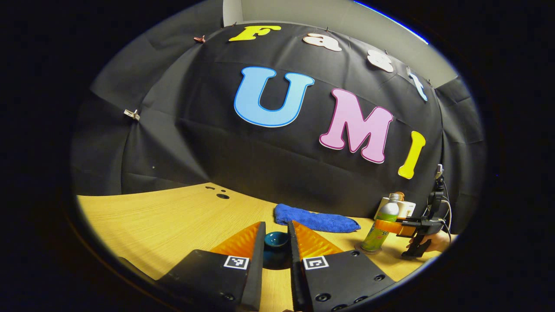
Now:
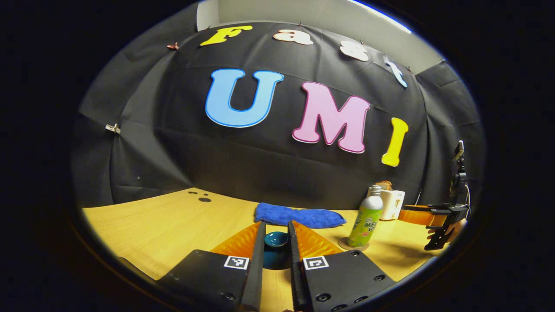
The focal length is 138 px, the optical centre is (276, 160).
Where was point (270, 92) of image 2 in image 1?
[301, 94]
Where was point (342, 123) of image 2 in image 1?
[366, 132]
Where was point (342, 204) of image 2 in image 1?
[357, 211]
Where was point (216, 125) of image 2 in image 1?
[244, 122]
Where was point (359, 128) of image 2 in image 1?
[381, 138]
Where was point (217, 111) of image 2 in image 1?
[246, 108]
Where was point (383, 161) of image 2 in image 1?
[399, 173]
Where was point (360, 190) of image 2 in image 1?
[374, 200]
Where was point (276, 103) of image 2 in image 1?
[306, 106]
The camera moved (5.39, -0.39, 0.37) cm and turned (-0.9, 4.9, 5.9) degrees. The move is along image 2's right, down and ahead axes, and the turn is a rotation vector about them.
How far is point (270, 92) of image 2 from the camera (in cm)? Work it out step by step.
Same point in image 1: (301, 94)
Lens distortion: too large to triangulate
Depth by eye ≈ 54.7 cm
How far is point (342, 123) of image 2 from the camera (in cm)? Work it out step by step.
Same point in image 1: (366, 132)
Lens distortion: too large to triangulate
Depth by eye ≈ 56.2 cm
